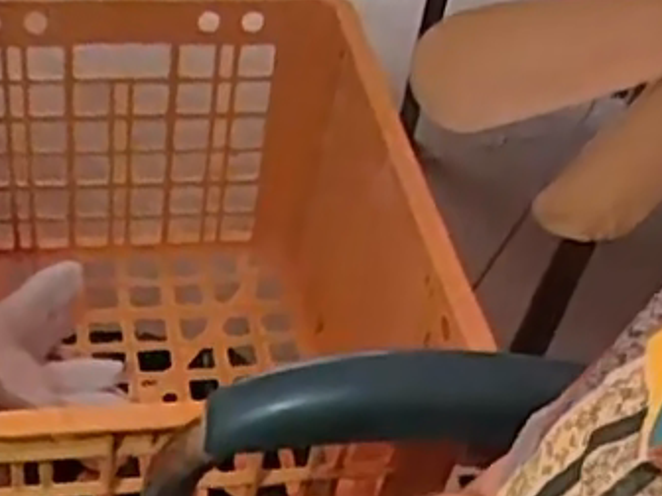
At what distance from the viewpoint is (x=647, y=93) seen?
85.2cm

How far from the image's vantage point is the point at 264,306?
3.557 ft

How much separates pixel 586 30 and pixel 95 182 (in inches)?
18.41

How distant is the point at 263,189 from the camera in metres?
1.096

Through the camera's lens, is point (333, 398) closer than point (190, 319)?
Yes

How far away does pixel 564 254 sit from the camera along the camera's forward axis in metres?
1.038

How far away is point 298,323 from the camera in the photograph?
42.22 inches

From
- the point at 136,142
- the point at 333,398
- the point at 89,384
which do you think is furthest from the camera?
the point at 136,142

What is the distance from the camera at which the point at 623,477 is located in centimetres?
32.2

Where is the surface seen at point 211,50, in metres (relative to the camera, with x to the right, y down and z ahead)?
(-0.103, -0.166, 0.968)

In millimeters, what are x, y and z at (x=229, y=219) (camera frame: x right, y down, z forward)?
(-102, -27, 1109)

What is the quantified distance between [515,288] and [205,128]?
0.339m

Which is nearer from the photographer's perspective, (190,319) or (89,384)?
(89,384)

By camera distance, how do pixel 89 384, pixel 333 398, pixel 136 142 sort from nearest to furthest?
pixel 333 398 → pixel 89 384 → pixel 136 142

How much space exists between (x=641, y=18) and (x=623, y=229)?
22.7cm

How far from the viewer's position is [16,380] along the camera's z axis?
2.871 feet

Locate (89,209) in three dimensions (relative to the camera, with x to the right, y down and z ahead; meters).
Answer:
(-0.231, -0.037, 1.062)

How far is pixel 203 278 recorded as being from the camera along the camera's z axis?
3.597ft

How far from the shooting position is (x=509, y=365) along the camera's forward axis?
1.525 feet

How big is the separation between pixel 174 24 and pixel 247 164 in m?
0.172

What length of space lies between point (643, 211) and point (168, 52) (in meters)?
0.411

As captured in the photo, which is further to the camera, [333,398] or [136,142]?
[136,142]

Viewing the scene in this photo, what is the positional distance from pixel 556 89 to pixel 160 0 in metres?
0.342
